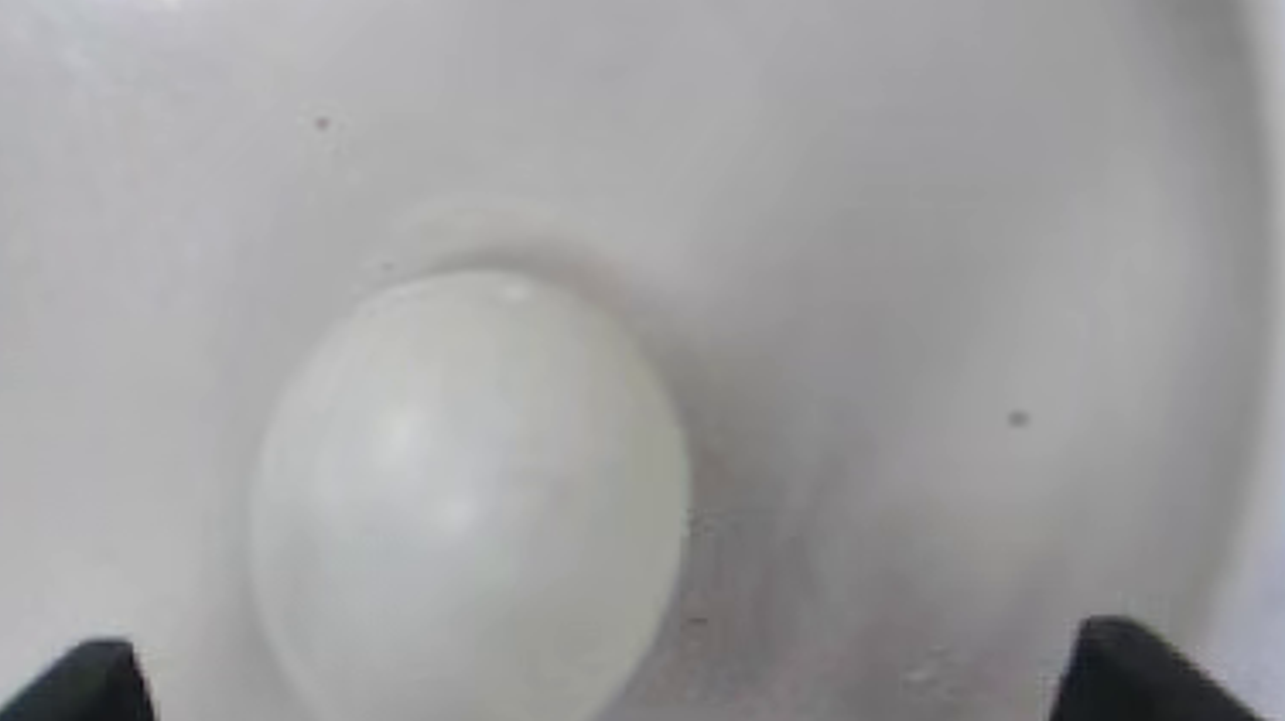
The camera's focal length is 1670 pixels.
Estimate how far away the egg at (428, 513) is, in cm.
22.3
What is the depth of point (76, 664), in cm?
11.4
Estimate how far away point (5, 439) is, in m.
0.227
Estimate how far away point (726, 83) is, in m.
0.212
